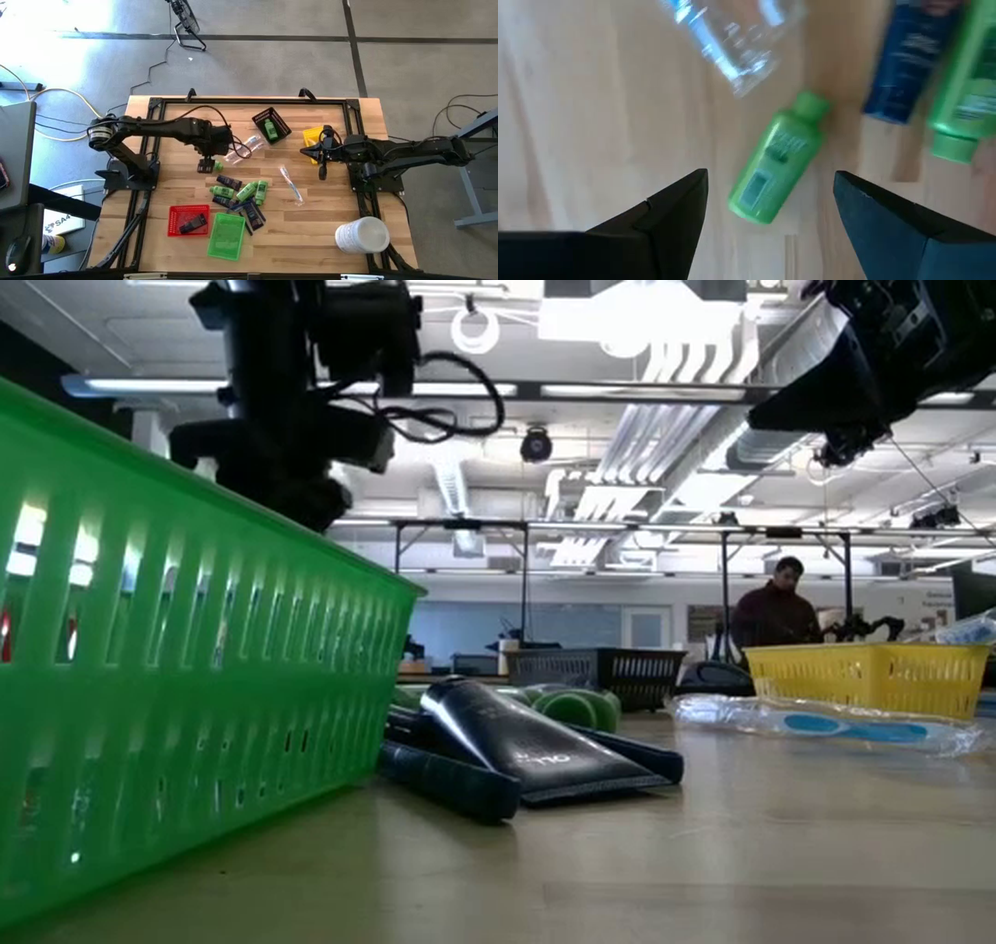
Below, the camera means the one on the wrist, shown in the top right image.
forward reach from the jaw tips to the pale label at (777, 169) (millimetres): 52
